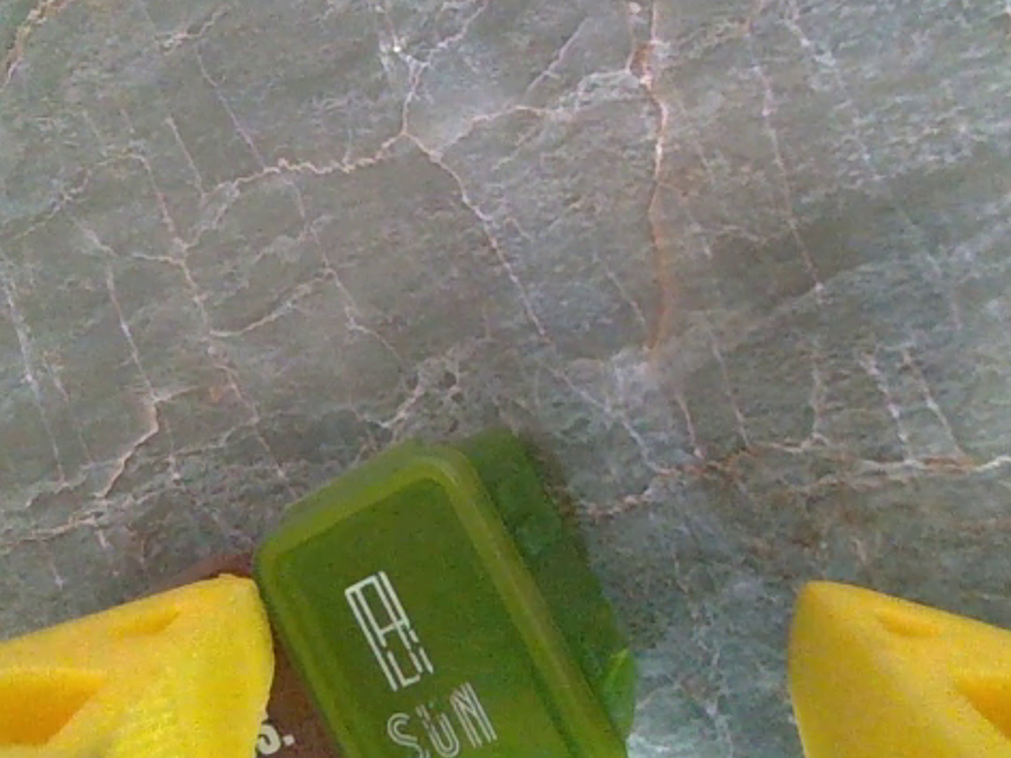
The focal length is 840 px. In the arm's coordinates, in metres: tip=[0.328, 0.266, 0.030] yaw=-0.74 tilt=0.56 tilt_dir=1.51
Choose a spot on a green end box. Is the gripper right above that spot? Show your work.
Green end box: at (440, 609)
Going straight down, the gripper lands at: (530, 622)
Gap right in the image ≈ -0.008 m
Gap up in the image ≈ 0.003 m
Image right, in the arm's axes = (cos(yaw), sin(yaw)) = (cos(-0.74), sin(-0.74)) = (0.738, -0.674)
Image up, in the arm's axes = (-sin(yaw), cos(yaw)) = (0.674, 0.738)
Move = gap right × image right + gap up × image up = -0.008 × (0.738, -0.674) + 0.003 × (0.674, 0.738) = (-0.004, 0.008) m
Goal = tip + move = (0.328, 0.266) + (-0.004, 0.008) = (0.324, 0.274) m
Distance to move = √((-0.004)² + 0.008²) = 0.009 m
Lined up (within 0.02 m)? 0.009 < 0.02, so yes
